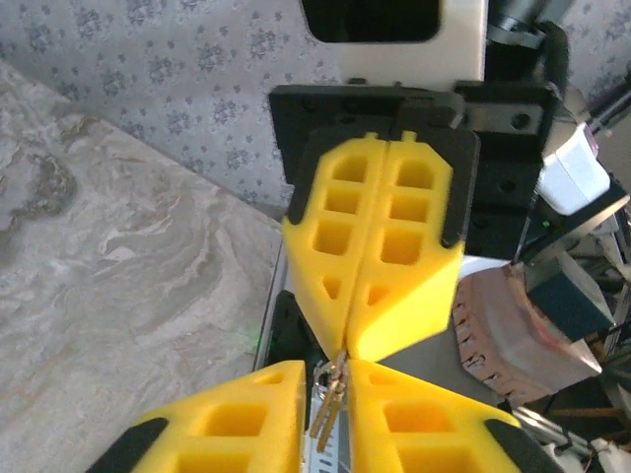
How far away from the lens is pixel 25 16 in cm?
56.4

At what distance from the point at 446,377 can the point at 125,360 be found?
54.4 cm

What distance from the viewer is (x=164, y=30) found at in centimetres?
56.3

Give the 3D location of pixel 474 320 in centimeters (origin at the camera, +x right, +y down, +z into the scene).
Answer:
(32.0, 16.7, 76.4)

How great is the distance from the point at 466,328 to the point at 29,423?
0.712 m

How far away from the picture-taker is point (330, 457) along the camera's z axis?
18.19 inches

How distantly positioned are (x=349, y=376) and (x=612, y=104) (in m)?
0.742

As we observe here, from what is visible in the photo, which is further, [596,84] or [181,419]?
[596,84]

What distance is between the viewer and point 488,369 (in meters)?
0.709

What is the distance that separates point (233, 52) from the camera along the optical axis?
0.576 metres

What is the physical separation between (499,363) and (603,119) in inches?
17.55

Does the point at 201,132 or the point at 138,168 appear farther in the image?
the point at 201,132

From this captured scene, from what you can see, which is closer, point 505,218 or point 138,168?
point 505,218

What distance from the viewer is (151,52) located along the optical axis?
0.584 meters

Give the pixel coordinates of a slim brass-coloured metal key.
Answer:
(328, 402)

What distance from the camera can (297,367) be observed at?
8.5cm

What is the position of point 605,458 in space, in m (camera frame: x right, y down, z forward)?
(0.571, 0.433, 0.749)

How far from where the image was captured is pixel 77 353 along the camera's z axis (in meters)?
0.370
